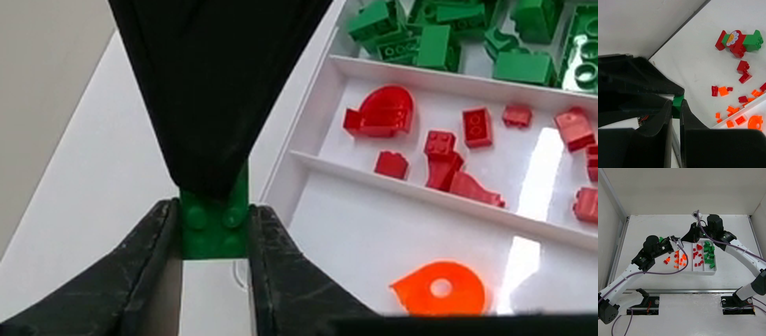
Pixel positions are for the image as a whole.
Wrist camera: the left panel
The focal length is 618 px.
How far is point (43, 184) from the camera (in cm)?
66.4
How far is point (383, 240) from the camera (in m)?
0.424
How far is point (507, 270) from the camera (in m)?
0.372
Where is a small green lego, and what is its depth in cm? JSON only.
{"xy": [212, 214], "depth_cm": 14.3}
